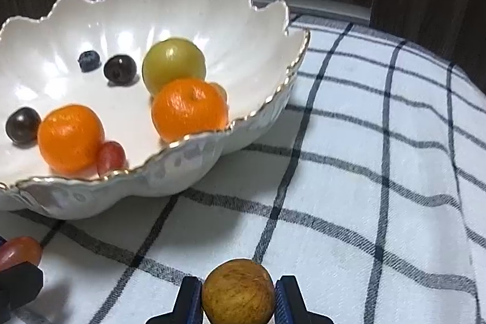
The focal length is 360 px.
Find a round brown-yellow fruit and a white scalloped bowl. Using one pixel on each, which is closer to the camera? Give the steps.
Round brown-yellow fruit: at (237, 294), depth ≈ 10.6 cm
White scalloped bowl: at (253, 57), depth ≈ 26.7 cm
Depths: 10.6 < 26.7
Answer: round brown-yellow fruit
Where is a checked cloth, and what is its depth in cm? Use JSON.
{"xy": [392, 190], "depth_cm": 20.3}
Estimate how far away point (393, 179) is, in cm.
21.0
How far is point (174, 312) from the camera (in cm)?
9.8
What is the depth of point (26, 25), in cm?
27.6
